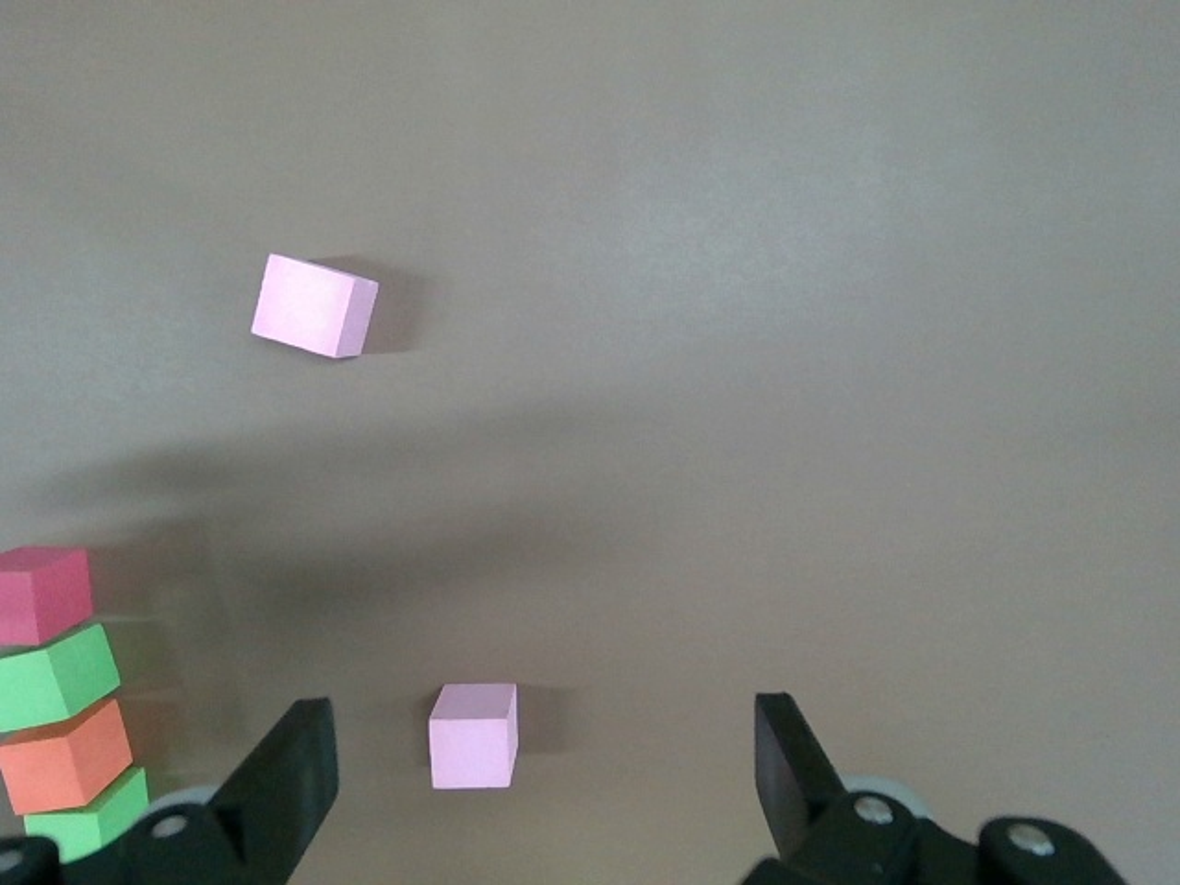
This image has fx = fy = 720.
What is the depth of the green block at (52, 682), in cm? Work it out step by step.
True span ≈ 6.2 cm
Edges: (40, 648), (67, 720)
Span in pixels = sqrt((67 - 40)^2 + (720 - 648)^2) = 77 px
Depth = focal length * true span / span in pixels = 720 * 6.2 / 77 = 58.0 cm
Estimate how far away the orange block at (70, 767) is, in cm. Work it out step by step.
True span ≈ 6.8 cm
Edges: (53, 726), (86, 805)
Span in pixels = sqrt((86 - 53)^2 + (805 - 726)^2) = 86 px
Depth = focal length * true span / span in pixels = 720 * 6.8 / 86 = 56.9 cm
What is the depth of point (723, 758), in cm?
62.3
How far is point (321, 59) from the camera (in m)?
0.54
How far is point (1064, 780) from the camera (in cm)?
62.0
